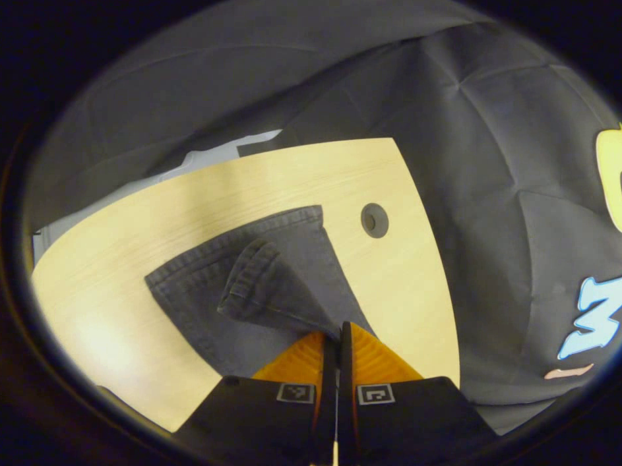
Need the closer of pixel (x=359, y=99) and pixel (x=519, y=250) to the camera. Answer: Pixel (x=519, y=250).
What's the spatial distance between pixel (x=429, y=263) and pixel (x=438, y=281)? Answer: Approx. 0.068 m.
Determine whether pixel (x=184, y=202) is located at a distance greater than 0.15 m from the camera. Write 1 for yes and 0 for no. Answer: 1
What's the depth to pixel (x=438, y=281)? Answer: Approx. 0.428 m.
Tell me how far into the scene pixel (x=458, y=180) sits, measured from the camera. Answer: Approx. 0.480 m.
